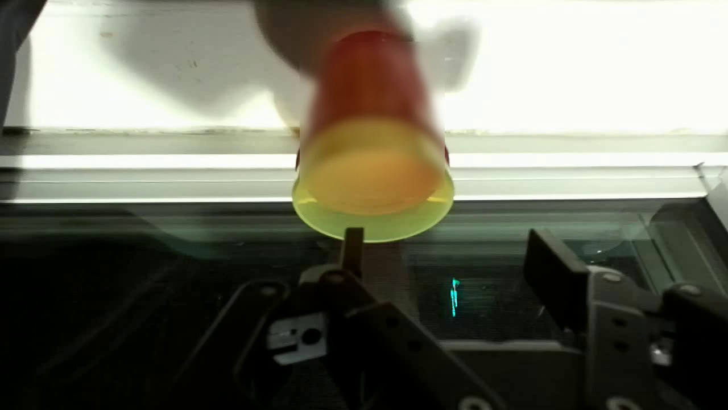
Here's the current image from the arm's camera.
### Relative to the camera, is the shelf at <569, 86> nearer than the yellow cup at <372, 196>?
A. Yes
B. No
B.

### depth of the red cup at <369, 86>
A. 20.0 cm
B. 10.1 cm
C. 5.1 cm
A.

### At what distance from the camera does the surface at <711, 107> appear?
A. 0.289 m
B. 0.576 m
A.

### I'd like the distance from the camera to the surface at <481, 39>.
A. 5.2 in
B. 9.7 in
B.

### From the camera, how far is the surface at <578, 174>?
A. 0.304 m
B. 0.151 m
A.

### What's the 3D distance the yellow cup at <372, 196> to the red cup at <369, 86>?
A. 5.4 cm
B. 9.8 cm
A.

